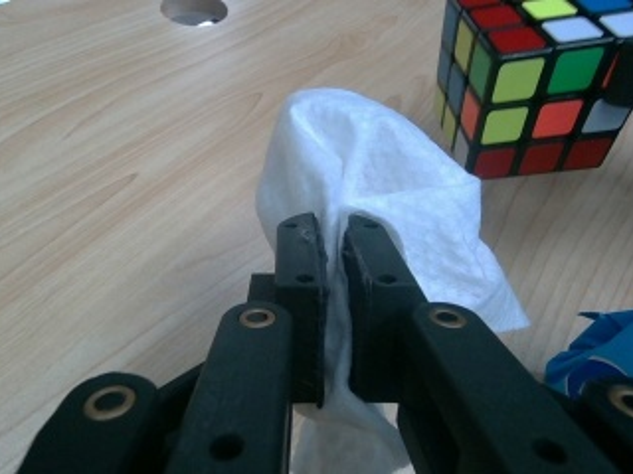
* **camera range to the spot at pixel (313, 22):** 0.330 m
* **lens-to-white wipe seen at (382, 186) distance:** 0.104 m
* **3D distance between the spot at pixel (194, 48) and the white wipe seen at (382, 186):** 0.238 m
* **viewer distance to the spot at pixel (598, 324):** 0.159 m
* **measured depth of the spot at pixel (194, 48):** 0.286 m
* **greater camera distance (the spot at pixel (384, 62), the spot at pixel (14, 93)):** The spot at pixel (384, 62)
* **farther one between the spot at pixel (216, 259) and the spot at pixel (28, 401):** The spot at pixel (216, 259)
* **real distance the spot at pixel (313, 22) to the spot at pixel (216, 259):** 0.228 m
